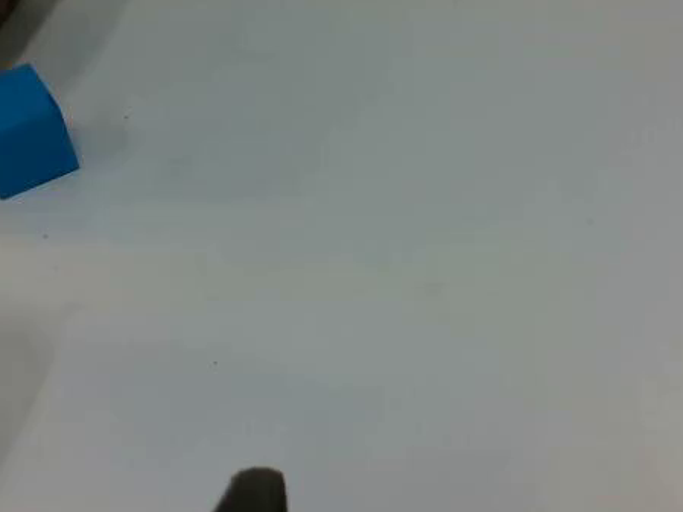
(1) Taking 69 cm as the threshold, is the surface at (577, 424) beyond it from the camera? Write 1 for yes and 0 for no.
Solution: 0
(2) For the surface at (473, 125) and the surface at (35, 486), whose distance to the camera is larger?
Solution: surface at (473, 125)
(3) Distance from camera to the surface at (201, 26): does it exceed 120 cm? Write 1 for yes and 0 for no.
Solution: 0
